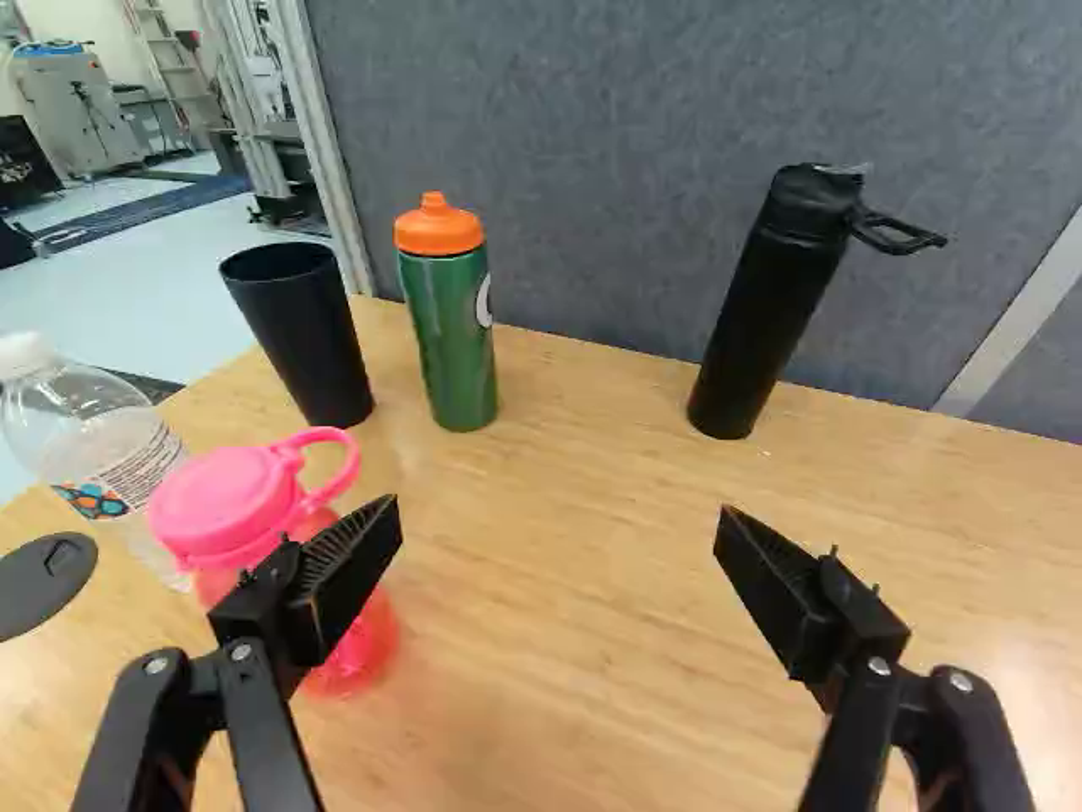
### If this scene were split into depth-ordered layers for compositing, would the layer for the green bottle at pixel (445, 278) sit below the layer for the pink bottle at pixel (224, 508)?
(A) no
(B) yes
B

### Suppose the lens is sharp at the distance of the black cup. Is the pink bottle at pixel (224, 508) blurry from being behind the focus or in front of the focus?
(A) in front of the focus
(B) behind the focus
A

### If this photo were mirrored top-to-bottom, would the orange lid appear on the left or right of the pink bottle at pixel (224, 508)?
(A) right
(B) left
A

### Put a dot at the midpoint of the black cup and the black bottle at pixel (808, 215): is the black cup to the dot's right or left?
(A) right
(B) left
B

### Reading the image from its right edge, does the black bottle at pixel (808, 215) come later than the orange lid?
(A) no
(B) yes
A

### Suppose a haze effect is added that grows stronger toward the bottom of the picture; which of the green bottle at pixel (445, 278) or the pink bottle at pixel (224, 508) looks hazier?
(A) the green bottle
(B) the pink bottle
B

